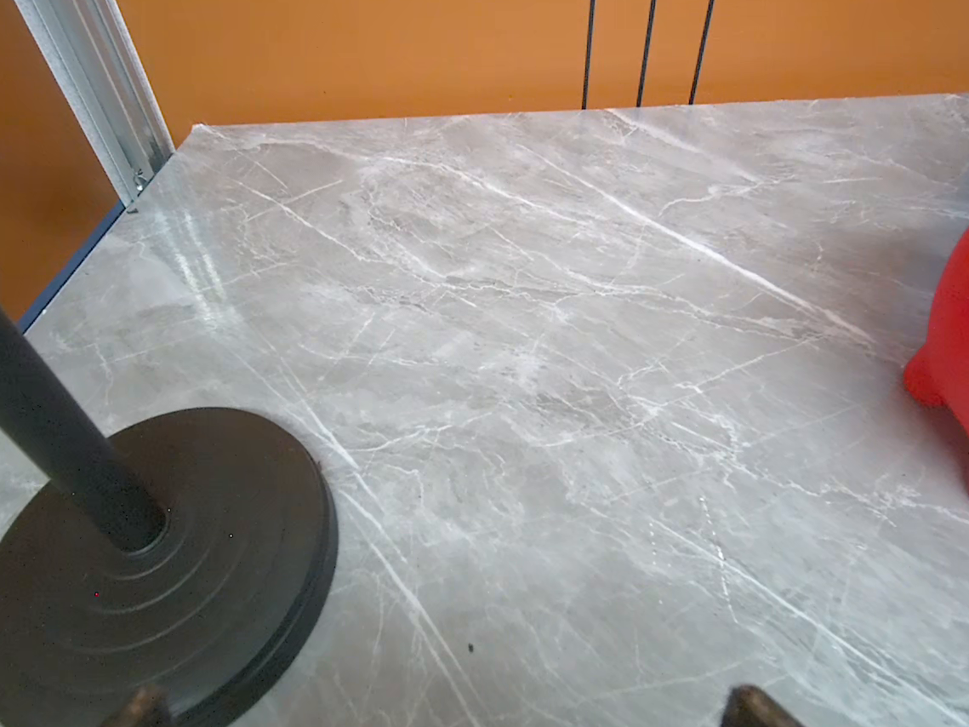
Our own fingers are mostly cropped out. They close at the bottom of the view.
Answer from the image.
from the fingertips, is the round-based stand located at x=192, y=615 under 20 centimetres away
yes
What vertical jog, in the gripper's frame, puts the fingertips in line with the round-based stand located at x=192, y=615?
down by 4.0 centimetres
